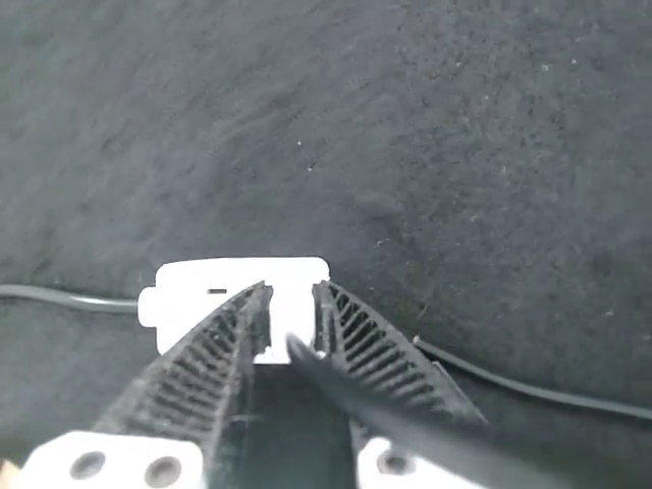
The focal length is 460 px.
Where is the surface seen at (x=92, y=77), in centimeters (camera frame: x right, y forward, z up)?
(-7.1, 14.5, 5.0)

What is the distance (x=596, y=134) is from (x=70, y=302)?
6.43 inches

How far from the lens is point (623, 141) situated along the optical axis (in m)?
0.13

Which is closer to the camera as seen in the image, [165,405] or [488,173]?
[165,405]

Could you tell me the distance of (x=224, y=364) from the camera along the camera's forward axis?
0.10m

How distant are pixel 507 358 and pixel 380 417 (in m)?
0.07

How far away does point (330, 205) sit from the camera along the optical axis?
0.450ft

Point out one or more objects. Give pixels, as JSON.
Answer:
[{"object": "black cord", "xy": [61, 297]}]

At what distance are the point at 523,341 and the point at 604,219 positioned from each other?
1.61 inches

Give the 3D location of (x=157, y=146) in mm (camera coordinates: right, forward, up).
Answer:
(-50, 143, 28)

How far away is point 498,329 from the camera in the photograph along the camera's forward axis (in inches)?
5.21

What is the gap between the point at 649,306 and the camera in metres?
0.13

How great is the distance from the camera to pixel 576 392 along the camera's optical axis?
130 mm

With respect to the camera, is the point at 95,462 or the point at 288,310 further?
the point at 288,310

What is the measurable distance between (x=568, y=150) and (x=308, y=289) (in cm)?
8.3

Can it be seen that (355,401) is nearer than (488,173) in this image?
Yes

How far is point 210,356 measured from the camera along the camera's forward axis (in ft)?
0.33

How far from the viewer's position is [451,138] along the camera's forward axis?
0.438 ft
